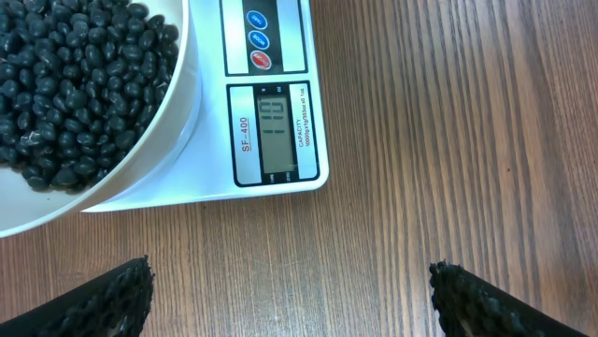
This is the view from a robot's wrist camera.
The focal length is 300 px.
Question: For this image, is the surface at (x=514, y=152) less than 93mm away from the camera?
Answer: Nope

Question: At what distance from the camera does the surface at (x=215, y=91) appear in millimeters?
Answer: 199mm

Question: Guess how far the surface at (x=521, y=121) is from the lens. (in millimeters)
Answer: 229mm

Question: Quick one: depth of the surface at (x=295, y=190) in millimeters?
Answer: 201mm

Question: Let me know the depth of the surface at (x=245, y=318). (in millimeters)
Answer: 209mm

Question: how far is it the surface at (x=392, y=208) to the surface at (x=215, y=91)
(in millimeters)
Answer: 148mm

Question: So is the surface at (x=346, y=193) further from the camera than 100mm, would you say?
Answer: Yep

